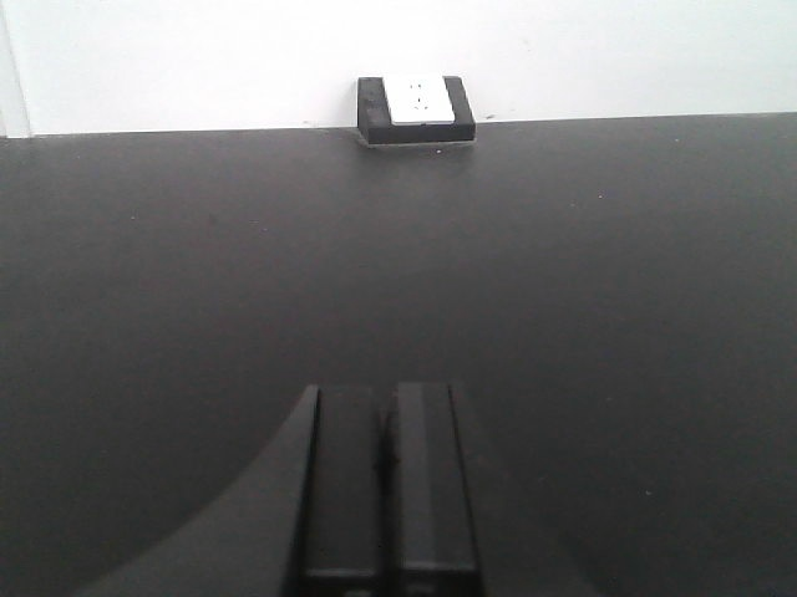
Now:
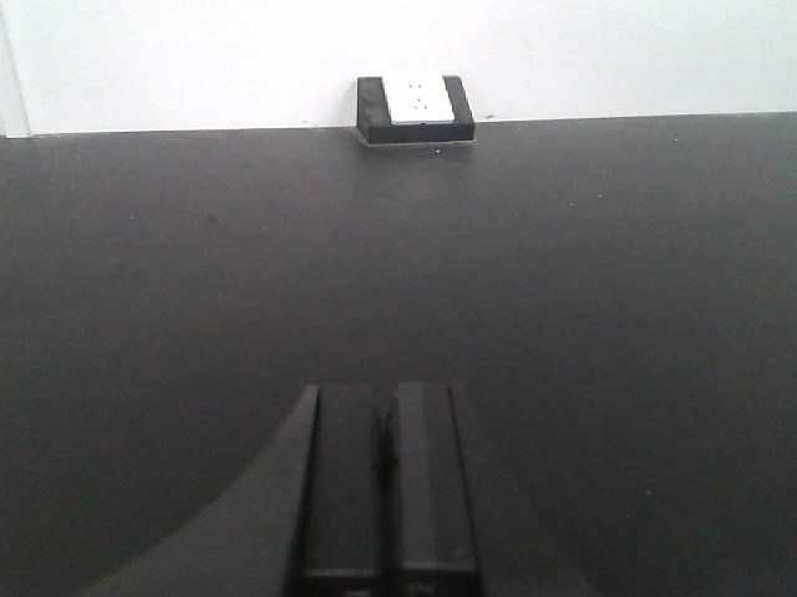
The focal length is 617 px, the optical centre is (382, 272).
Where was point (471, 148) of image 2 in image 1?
[471, 149]
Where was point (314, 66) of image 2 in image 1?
[315, 67]
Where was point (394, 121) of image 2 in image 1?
[394, 121]
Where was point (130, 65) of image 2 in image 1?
[131, 66]
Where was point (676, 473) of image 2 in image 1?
[678, 473]
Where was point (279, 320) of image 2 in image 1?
[279, 320]
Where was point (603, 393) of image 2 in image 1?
[604, 393]
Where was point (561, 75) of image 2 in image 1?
[562, 75]
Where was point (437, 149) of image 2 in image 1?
[438, 150]
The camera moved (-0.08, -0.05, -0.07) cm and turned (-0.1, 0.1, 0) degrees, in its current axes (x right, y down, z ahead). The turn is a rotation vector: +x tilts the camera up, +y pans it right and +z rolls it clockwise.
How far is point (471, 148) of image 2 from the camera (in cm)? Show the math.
Same point in image 1: (471, 149)
Lens distortion: small
Without the rotation = (471, 149) rotated by (0.1, -0.1, 0) degrees = (470, 148)
Parallax in x = 470 - 471 = -1 px, too small to triangulate
Depth by eye ≈ 77.5 cm
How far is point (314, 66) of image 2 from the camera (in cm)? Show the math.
Same point in image 1: (315, 67)
Lens distortion: small
Without the rotation = (315, 67) rotated by (0.1, -0.1, 0) degrees = (314, 66)
Parallax in x = 314 - 314 = 0 px, too small to triangulate
Depth by eye ≈ 82.2 cm
